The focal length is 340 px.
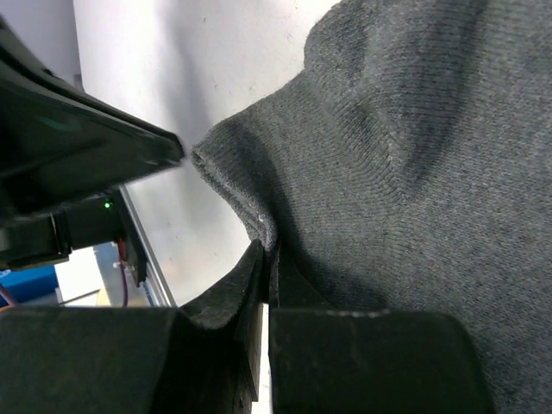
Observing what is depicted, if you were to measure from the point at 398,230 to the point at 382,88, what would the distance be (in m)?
0.038

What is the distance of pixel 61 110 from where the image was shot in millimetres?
162

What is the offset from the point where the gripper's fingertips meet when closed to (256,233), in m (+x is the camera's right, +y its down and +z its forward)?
(-0.006, -0.006, 0.002)

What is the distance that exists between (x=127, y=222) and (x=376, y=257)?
407 mm

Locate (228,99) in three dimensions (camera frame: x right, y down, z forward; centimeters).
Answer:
(-2.7, -5.3, 16.9)

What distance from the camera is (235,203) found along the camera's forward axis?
14.8 cm

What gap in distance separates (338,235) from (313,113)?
42 millimetres

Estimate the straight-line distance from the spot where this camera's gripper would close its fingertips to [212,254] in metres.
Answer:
0.102

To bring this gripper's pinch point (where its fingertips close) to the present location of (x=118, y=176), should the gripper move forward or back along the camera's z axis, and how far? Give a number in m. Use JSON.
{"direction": "forward", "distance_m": 0.027}

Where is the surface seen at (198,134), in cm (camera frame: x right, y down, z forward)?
(-5.2, -4.3, 20.9)

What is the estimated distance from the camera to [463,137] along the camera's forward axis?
0.074 meters

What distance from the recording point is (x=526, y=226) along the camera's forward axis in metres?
0.068

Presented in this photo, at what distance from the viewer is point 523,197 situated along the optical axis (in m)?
0.068

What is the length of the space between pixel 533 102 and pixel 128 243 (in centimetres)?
44.9

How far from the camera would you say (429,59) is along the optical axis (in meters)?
0.074

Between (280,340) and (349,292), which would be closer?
(280,340)

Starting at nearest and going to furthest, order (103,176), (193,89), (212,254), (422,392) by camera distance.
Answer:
1. (422,392)
2. (103,176)
3. (193,89)
4. (212,254)

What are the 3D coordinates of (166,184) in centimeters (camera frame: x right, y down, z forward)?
(-10.1, -1.8, 29.3)

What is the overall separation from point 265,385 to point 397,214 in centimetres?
5.5

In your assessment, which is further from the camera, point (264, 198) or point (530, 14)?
point (264, 198)

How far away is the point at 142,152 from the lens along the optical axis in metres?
0.173

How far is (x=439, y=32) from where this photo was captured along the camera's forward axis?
7.1 cm

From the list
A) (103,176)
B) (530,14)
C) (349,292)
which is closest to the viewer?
(530,14)

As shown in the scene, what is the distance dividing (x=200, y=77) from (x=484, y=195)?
0.163 m

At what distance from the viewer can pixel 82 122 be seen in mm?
164

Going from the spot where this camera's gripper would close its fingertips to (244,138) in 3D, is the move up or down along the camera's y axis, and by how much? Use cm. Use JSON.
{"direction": "up", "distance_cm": 4.7}

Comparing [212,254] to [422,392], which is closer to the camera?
[422,392]
